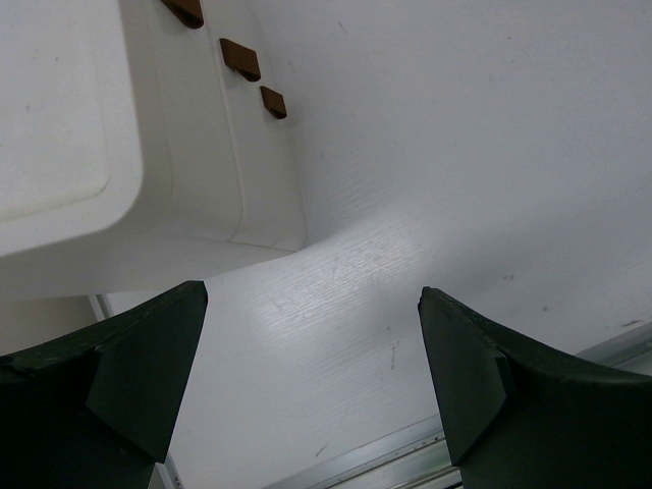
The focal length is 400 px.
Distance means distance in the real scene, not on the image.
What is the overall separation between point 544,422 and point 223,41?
28.7 cm

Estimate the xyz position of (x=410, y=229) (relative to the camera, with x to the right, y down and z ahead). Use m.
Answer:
(0.079, -0.017, 0.375)

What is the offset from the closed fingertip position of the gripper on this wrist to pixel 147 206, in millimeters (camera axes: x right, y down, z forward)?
(-67, -34, 13)

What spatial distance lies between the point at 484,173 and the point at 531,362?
12.53 inches

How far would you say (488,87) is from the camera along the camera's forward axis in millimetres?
366

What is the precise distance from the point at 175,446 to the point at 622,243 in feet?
1.54

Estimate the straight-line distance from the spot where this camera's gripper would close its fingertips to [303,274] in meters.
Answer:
0.25

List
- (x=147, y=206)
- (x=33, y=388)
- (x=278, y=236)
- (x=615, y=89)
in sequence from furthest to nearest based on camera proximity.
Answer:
(x=615, y=89)
(x=278, y=236)
(x=147, y=206)
(x=33, y=388)

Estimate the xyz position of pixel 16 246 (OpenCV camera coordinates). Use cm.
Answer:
(-13.1, -0.1, 16.7)

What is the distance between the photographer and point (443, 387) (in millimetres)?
120

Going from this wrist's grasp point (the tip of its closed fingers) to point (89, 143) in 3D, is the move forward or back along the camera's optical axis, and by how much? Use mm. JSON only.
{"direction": "forward", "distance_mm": 25}

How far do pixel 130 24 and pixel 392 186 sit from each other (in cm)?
25.7

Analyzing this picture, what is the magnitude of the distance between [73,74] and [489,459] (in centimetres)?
21.6

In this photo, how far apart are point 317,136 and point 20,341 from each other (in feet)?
1.13

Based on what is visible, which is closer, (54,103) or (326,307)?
(54,103)

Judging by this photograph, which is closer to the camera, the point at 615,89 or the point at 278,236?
the point at 278,236

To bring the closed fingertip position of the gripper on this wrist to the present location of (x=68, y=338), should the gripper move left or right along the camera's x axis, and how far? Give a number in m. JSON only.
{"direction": "left", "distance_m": 0.053}

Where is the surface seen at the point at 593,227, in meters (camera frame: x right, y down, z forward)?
(0.231, -0.018, 0.342)

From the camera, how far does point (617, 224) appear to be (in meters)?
0.34

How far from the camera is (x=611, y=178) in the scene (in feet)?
1.12

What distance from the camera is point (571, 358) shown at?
81mm

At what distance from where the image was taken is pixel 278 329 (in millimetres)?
398

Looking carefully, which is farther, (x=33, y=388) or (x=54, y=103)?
(x=54, y=103)

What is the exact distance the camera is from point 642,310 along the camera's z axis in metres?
0.33

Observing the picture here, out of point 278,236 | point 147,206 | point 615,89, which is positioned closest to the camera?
point 147,206

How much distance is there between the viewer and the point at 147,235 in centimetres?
18.3

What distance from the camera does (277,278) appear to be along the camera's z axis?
40.1 cm
